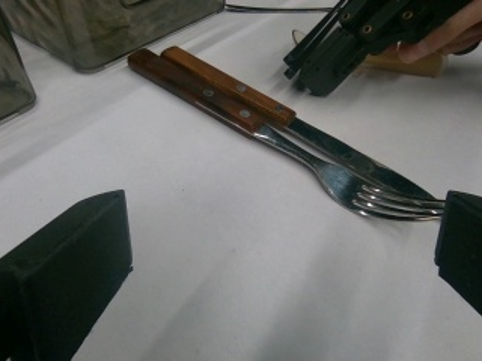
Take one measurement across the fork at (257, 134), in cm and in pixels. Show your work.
Real size ≈ 19.3 cm
Edges: (131, 68), (422, 220)
Size in pixels = sqrt((422 - 131)^2 + (220 - 68)^2) = 328 px
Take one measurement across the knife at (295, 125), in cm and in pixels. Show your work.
Real size ≈ 17.9 cm
Edges: (165, 50), (420, 198)
Size in pixels = sqrt((420 - 165)^2 + (198 - 50)^2) = 295 px
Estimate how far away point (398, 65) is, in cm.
25.9
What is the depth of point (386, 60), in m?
0.26
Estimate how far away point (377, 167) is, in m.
0.18
